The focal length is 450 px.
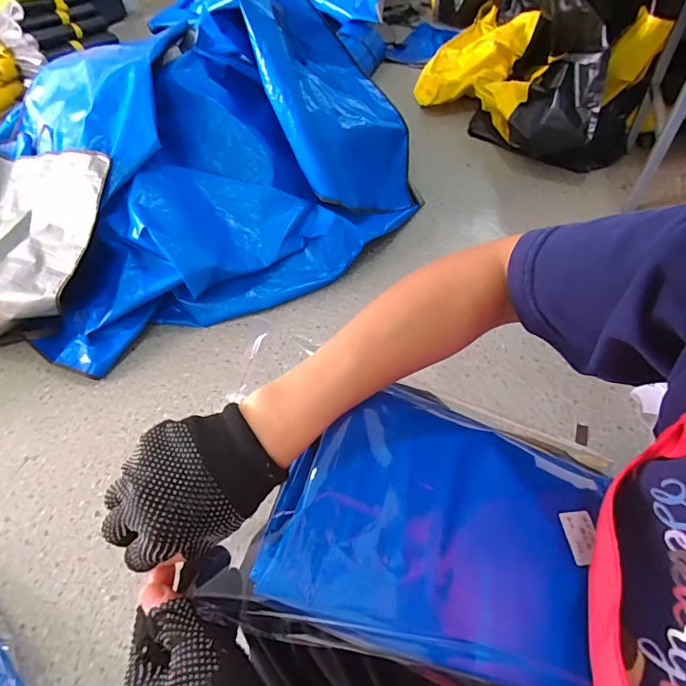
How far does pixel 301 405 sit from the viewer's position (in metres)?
0.30

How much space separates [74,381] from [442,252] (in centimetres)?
103.8

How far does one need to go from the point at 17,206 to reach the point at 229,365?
76.7 cm

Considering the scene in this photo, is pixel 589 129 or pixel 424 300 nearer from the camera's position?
pixel 424 300

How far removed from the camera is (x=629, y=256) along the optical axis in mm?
261

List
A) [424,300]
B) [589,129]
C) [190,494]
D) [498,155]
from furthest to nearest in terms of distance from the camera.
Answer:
[498,155], [589,129], [424,300], [190,494]

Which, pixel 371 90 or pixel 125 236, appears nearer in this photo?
pixel 125 236

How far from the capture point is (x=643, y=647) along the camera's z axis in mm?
227

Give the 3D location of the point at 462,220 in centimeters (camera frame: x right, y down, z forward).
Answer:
(37.9, -38.7, 139.9)

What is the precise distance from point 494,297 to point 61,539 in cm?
94.0

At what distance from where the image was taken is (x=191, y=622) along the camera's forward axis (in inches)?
10.50

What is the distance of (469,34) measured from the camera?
2.06 m

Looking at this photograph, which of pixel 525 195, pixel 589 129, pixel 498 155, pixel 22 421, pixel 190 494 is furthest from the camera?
pixel 498 155

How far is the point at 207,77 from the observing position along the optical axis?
47.03 inches

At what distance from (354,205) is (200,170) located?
439mm

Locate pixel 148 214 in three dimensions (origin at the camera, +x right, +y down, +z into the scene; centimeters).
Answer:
(-45.1, -29.9, 105.0)

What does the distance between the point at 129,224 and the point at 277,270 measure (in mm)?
373

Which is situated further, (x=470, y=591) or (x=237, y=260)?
(x=237, y=260)

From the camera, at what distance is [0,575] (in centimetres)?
84.5

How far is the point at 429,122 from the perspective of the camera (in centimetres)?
185.7

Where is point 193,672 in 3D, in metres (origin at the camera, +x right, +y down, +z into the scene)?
(-0.080, 0.176, 0.246)

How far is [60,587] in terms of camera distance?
828 mm

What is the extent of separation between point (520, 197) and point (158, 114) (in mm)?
1108
